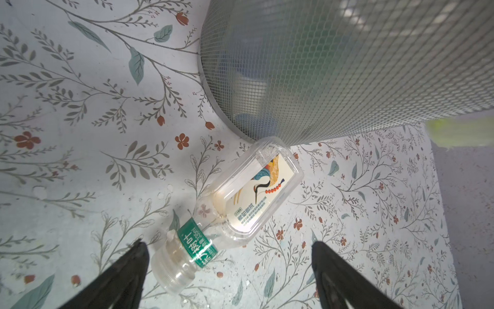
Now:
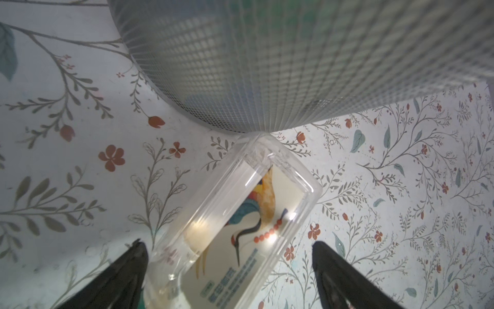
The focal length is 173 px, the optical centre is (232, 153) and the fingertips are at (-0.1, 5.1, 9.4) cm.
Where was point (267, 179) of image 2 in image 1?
[276, 160]
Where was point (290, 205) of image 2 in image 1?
[286, 177]
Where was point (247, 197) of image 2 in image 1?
[264, 167]
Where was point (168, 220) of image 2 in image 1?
[207, 188]
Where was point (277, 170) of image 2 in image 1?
[281, 156]
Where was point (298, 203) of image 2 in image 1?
[290, 178]
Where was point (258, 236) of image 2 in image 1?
[267, 189]
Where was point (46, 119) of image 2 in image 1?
[151, 110]
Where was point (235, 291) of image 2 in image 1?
[252, 217]
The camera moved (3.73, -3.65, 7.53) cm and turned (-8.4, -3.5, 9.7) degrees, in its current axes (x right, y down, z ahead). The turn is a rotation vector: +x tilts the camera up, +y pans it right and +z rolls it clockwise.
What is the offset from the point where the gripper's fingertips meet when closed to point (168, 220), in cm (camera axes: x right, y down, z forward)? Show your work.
Match in image 1: (207, 188)
Lens distortion: small
Without the rotation = (207, 188) rotated by (8.4, 3.5, -9.7) degrees = (222, 165)
Shift in y = 165 − 220 = -55 px
Pixels from centre = 165 − 153 = 12 px
Depth = (focal length × move down − pixels from centre × move ahead) ÷ shift = (173 × (-3.65) − 12 × 7.53) ÷ (-55) = (-631.45 − 90.36) ÷ (-55) = -721.81 ÷ (-55) = 13.1 cm
Right of the camera ≈ -4.8 cm
Down from the camera ≈ 4.7 cm
From the fingertips = (right, down, depth) − fingertips = (-4.8, 4.7, 13.1) − (-0.1, 5.1, 9.4) = (-4.7, -0.4, 3.7) cm
If I closed now, would that point be between the fingertips? no
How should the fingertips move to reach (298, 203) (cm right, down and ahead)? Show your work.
Match in image 1: (290, 178)
Lens distortion: small
Without the rotation = (290, 178) rotated by (8.4, 3.5, -9.7) degrees = (303, 142)
Shift in y = 142 − 203 = -61 px
Pixels from centre = 142 − 153 = -11 px
Depth = (focal length × move down − pixels from centre × move ahead) ÷ shift = (173 × (-3.65) − (-11) × 7.53) ÷ (-61) = (-631.45 − (-82.83)) ÷ (-61) = -548.62 ÷ (-61) = 9.0 cm
Right of the camera = (x − centre x) × depth ÷ focal length = (298 − 232) × 9.0 ÷ 173 = 3.4 cm
Down from the camera = (y − centre y) × depth ÷ focal length = (203 − 153) × 9.0 ÷ 173 = 2.6 cm
From the fingertips = (right, down, depth) − fingertips = (3.4, 2.6, 9.0) − (-0.1, 5.1, 9.4) = (3.5, -2.5, -0.4) cm
If I closed now, would that point be between the fingertips? no
